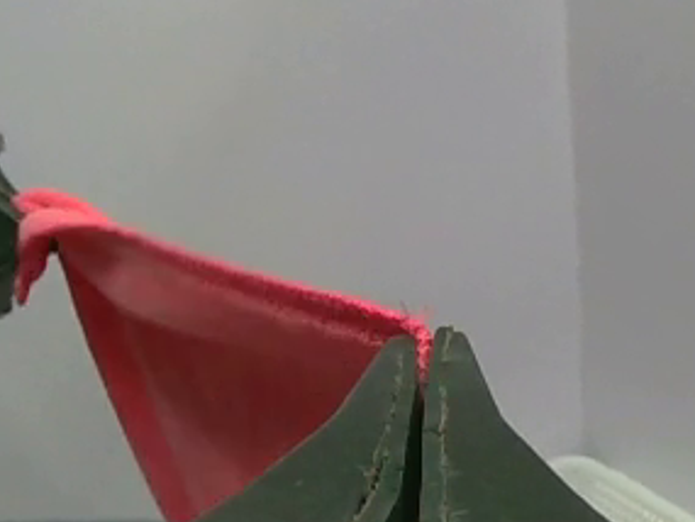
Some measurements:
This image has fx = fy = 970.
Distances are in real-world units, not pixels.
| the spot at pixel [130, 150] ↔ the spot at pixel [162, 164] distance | 3.1 centimetres |
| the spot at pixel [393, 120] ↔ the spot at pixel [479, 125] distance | 10.6 centimetres |
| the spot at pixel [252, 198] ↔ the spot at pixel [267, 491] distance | 87.7 centimetres |
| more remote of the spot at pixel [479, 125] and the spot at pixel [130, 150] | the spot at pixel [479, 125] |
